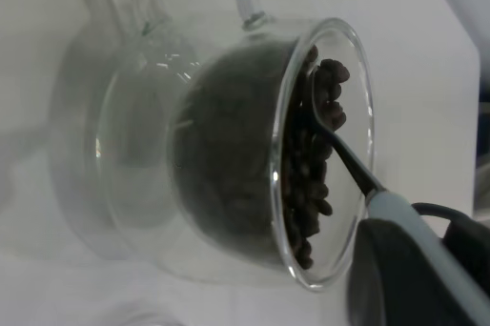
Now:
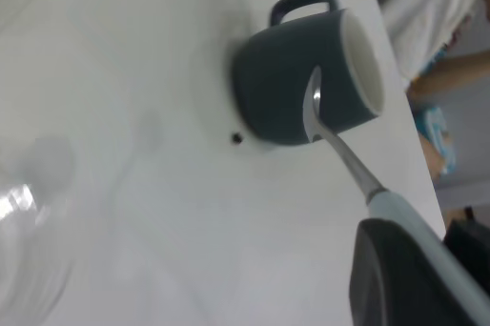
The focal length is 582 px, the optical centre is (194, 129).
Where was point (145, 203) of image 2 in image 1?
out of view
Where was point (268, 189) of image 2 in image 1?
out of view
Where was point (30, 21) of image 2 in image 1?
hidden
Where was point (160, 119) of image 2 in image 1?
[288, 308]
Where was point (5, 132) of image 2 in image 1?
[186, 319]
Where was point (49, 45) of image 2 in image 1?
hidden
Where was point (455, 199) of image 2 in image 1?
out of view
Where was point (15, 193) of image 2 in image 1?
out of view
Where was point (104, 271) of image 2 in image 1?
out of view
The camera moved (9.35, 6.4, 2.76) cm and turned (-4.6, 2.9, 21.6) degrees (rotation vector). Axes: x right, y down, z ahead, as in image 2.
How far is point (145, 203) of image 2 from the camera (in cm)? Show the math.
In image 1: out of view, so can't triangulate
Estimated depth: about 32.1 cm
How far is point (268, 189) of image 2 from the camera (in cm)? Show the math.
In image 1: out of view, so can't triangulate
Estimated depth: about 44.7 cm
